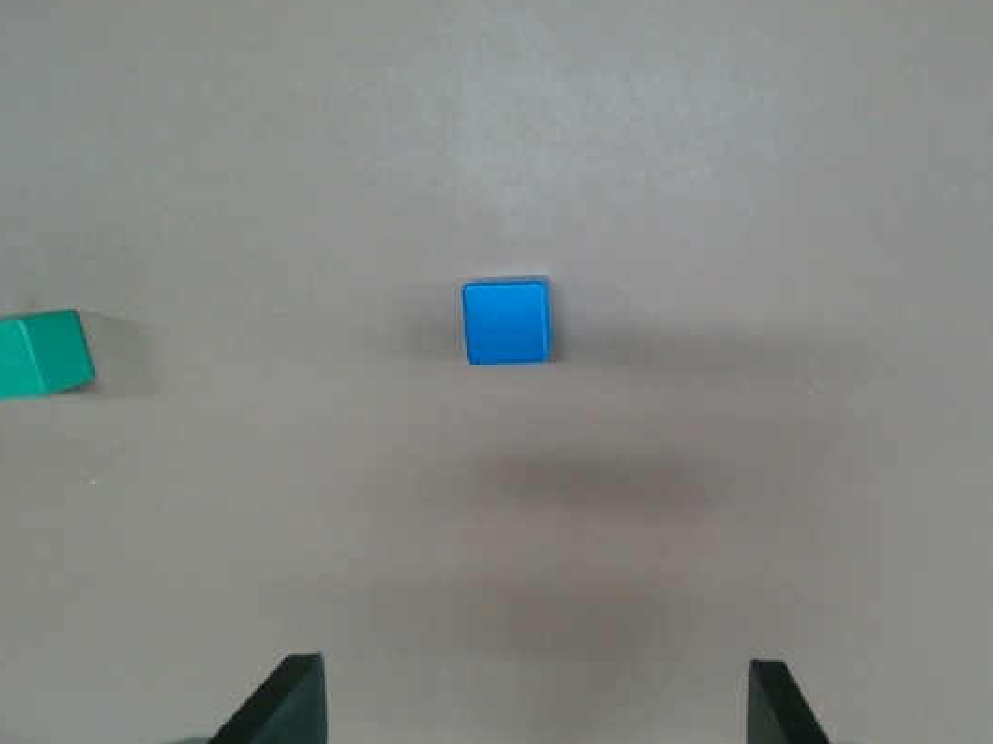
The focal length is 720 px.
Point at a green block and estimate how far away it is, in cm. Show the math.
Pixel: (38, 348)
Endpoints: (33, 315), (44, 394)
Span in the image = √((44 − 33)² + (394 − 315)²) = 80 px
Real span ≈ 5.1 cm
Depth = focal length × real span / span in the image = 720 × 5.1 / 80 = 45.9 cm
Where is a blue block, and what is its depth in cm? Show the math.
Pixel: (504, 311)
Endpoints: (466, 323), (549, 318)
Span in the image = √((549 − 466)² + (323 − 318)²) = 83 px
Real span ≈ 5.2 cm
Depth = focal length × real span / span in the image = 720 × 5.2 / 83 = 45.1 cm
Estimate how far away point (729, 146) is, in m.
0.460
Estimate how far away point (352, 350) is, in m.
0.495
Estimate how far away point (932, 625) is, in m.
0.549
